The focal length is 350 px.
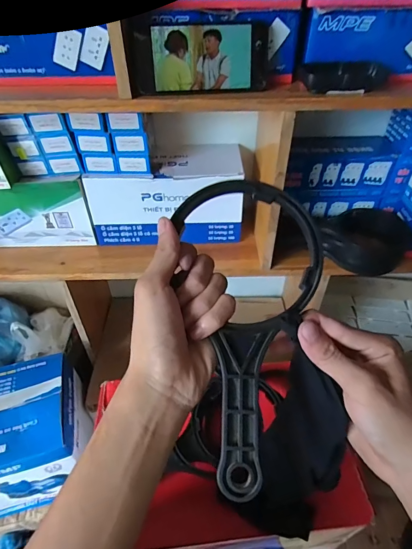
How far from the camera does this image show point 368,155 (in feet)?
2.094

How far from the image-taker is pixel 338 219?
2.203 ft

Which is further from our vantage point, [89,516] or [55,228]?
[55,228]

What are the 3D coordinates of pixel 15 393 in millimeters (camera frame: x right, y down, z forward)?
(-367, 228, 682)

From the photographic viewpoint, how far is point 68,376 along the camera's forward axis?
0.729 m

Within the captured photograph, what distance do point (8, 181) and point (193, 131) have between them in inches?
13.53

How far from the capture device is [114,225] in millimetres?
682

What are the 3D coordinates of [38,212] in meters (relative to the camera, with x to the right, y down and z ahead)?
(-0.311, -0.115, 0.655)

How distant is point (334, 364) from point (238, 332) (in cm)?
7.6

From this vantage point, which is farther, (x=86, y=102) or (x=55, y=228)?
(x=55, y=228)

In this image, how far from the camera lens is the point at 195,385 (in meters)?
0.263

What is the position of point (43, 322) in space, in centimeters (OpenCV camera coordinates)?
(-42.1, 12.4, 91.9)

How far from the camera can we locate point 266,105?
0.458m

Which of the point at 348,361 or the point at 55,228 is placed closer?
the point at 348,361

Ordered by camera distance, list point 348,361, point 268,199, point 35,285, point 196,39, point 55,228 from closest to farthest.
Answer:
point 348,361, point 268,199, point 196,39, point 55,228, point 35,285

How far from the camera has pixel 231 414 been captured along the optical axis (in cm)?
26.4

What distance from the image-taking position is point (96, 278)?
2.170 feet

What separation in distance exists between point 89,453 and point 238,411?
0.107m

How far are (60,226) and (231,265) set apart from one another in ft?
1.092

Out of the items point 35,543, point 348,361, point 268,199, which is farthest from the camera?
point 268,199

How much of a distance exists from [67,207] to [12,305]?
44.7 cm

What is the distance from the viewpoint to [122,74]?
0.433 meters

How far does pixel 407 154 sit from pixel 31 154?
656mm
